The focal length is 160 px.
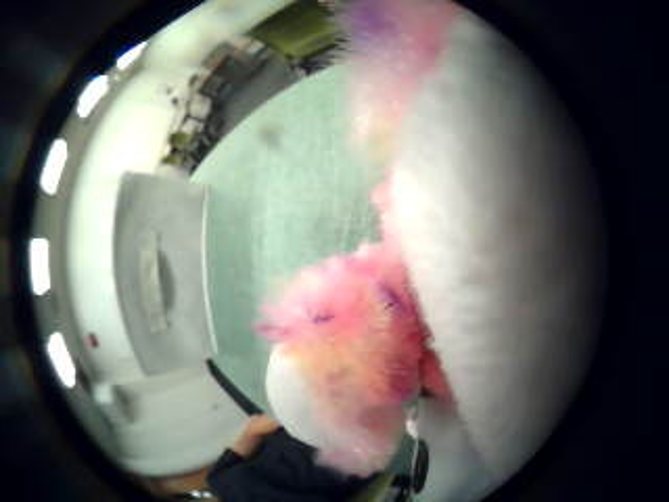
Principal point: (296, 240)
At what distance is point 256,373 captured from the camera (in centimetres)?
17.4

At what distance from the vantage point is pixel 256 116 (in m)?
0.182

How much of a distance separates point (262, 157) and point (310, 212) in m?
0.098

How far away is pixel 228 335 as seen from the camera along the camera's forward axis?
21.4 centimetres

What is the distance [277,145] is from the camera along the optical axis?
0.156 meters

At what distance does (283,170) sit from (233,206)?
0.094 m

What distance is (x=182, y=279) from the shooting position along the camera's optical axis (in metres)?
0.215

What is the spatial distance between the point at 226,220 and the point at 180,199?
90 mm

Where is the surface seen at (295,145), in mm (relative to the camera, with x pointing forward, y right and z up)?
(139, -2, 90)

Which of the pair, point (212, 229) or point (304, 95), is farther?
point (212, 229)

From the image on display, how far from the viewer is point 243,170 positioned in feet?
0.634

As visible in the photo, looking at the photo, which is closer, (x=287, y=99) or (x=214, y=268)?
(x=287, y=99)

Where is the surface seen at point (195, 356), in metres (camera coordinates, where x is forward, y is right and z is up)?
(0.208, -0.175, -0.200)

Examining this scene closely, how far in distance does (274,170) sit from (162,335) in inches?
11.31

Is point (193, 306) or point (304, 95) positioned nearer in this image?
point (304, 95)

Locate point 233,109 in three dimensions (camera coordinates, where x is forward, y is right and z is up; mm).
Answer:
(2018, -1028, 2096)

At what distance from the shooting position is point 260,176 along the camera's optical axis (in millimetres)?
170

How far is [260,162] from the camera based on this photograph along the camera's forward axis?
17.2cm

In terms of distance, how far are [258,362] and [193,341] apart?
0.134m

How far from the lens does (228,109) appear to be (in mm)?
2129

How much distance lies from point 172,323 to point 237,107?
113.74 inches
